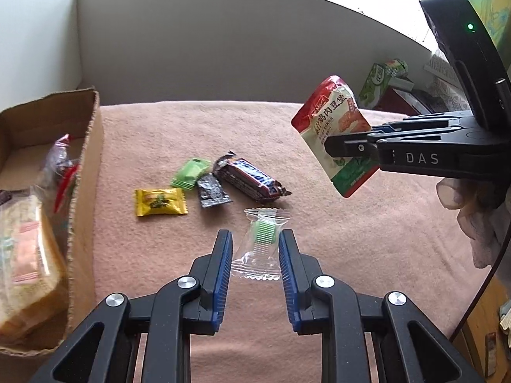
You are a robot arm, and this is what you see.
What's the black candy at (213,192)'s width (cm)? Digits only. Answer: 2.3
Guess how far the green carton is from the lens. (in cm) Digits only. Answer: 84.0
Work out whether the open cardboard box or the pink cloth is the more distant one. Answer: pink cloth
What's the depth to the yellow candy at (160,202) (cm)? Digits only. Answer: 20.2
